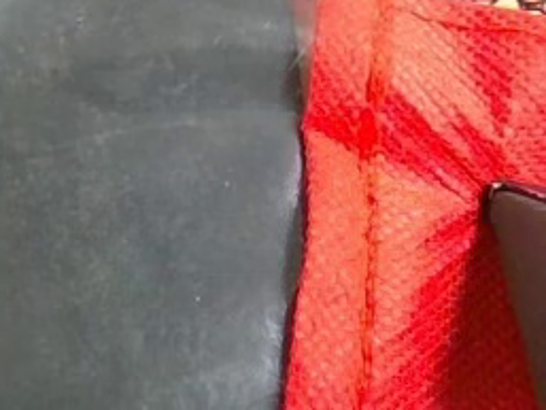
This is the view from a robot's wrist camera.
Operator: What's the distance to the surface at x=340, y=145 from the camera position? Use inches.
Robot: About 4.5 in.
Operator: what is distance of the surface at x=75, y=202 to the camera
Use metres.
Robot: About 0.104 m.
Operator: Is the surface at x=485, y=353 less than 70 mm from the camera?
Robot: No.
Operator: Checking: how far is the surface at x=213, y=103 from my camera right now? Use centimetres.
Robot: About 11.7 cm.
